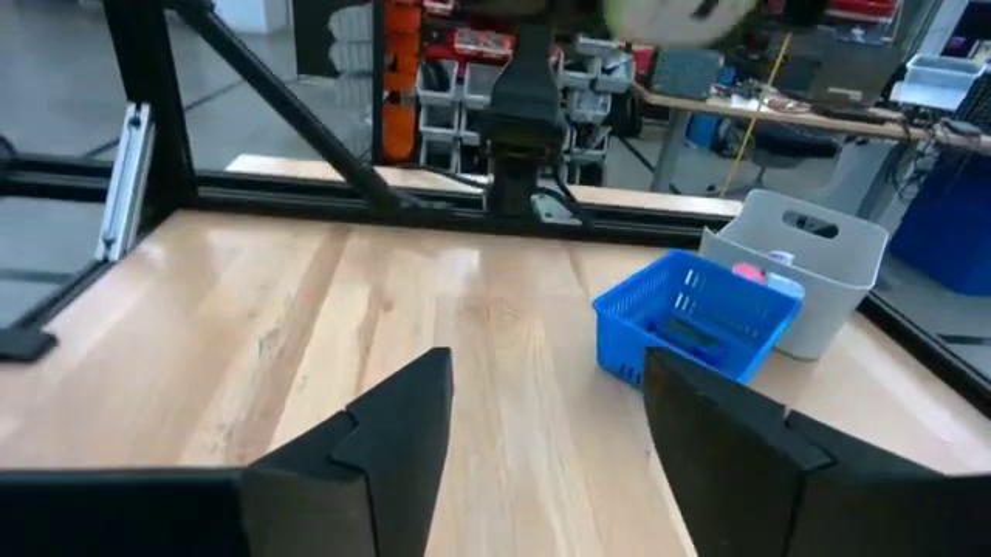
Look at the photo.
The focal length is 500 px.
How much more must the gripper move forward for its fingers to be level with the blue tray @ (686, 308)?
~32.9 centimeters
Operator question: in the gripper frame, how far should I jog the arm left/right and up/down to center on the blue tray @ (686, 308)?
Right: 16.4 centimeters; down: 13.1 centimeters
